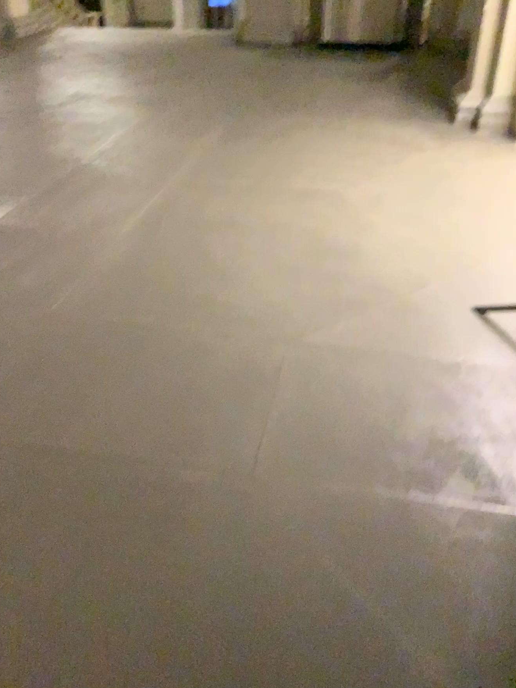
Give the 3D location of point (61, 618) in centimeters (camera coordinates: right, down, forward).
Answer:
(-45, 63, 145)

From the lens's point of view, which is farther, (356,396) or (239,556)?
(356,396)

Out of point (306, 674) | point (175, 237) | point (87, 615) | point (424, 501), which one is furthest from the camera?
point (175, 237)

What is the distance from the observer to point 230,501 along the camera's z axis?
1.76 metres

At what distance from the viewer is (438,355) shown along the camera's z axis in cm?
236

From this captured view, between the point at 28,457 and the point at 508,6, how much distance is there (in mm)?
4735

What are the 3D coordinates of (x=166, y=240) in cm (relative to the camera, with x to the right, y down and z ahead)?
(-48, -53, 322)

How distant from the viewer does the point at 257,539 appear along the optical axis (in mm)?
1649

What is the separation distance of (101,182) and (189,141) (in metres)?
1.08

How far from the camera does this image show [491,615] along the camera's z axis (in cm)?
147

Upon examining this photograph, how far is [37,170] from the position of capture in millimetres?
4238

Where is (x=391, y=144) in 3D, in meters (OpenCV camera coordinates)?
(1.04, -1.56, 4.84)

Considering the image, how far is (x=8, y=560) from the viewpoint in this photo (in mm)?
1593

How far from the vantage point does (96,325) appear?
253 centimetres

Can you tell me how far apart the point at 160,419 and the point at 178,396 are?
0.42 ft

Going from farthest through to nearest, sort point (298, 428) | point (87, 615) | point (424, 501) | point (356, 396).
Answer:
point (356, 396) > point (298, 428) > point (424, 501) > point (87, 615)

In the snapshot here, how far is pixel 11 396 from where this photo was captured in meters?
2.15

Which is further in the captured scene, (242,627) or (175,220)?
(175,220)

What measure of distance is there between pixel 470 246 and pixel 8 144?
11.8 ft

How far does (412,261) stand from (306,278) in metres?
0.56

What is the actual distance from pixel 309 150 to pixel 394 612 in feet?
12.5

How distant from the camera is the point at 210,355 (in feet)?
7.72

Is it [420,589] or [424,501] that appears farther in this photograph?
[424,501]
